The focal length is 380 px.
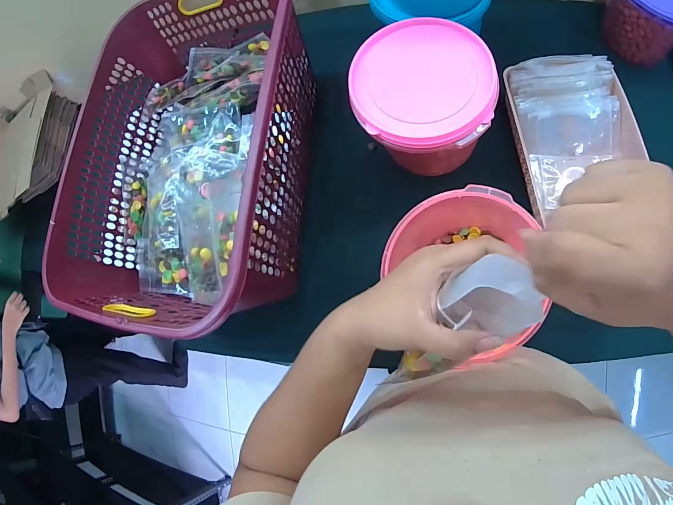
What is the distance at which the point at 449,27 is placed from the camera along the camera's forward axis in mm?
446

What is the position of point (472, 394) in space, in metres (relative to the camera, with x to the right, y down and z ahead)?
(0.126, 0.139, 0.326)

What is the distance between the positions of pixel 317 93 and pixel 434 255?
565 millimetres

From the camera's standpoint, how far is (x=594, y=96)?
0.502m

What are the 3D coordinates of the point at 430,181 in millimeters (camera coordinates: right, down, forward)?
(178, -135, 687)

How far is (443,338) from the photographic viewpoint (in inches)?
8.90

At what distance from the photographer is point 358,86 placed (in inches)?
19.10

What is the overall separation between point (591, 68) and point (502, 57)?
0.205 m

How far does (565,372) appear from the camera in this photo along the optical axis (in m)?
0.375

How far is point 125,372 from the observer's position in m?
1.545

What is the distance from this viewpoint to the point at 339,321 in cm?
28.2

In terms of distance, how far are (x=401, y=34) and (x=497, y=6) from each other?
393 mm

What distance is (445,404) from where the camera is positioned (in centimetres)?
30.6

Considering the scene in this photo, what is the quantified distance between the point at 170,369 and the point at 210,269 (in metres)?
1.360

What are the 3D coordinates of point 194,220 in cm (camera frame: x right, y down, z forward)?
(-24.5, -5.1, 60.5)

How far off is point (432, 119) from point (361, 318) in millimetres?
305

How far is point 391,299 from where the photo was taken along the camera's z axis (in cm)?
25.8
